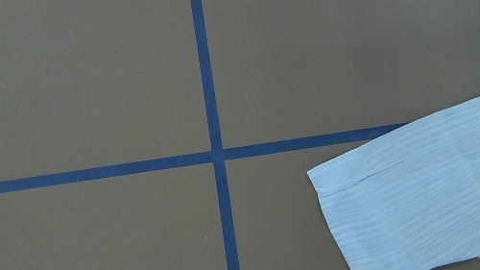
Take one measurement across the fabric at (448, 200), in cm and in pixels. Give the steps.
Real span ≈ 12.0 cm
Edges: (420, 119), (468, 258)
Span in the image = √((468 - 420)² + (258 - 119)²) = 147 px
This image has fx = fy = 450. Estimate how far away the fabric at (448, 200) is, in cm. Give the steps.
Depth = focal length × real span / span in the image = 450 × 12.0 / 147 = 36.7 cm
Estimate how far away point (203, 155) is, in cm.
38.5
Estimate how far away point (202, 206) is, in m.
0.378
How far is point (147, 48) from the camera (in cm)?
40.2
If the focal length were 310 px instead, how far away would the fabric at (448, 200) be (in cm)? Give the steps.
Depth = focal length × real span / span in the image = 310 × 12.0 / 147 = 25.3 cm
